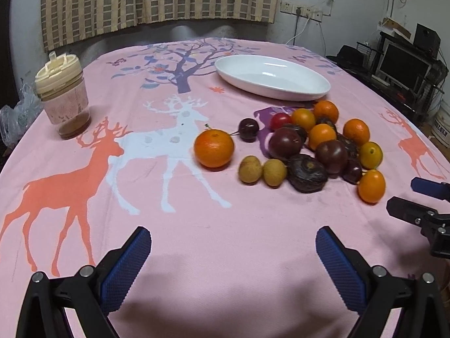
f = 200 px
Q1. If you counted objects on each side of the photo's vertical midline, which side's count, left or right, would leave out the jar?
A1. right

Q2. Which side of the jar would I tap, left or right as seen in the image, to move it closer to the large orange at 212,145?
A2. left

